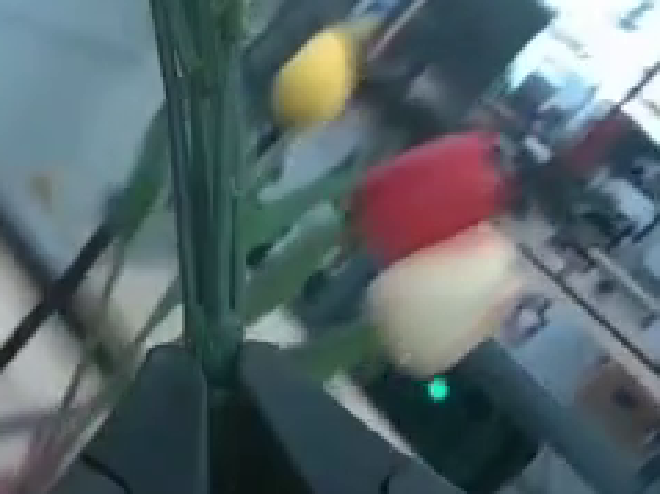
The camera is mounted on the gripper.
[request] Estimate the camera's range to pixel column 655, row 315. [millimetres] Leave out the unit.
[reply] 3397
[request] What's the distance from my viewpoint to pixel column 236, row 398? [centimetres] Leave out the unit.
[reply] 9.1
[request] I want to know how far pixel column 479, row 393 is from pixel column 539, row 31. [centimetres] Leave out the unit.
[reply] 131.9
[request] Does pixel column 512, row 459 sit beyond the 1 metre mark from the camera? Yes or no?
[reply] Yes
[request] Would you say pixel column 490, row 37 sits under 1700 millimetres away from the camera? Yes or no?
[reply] No
